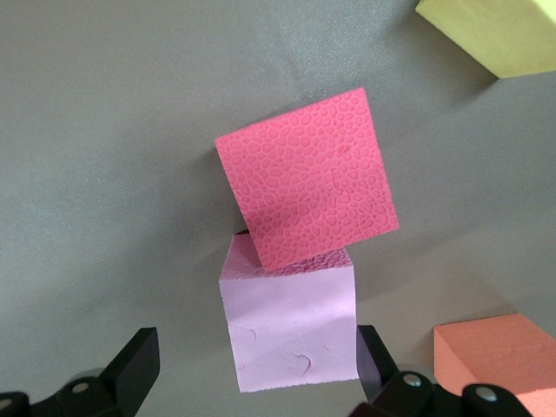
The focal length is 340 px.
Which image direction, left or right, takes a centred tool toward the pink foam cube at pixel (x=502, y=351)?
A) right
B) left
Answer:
A
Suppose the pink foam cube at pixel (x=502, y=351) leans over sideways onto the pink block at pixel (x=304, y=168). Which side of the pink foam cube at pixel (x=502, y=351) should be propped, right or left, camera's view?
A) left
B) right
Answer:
A
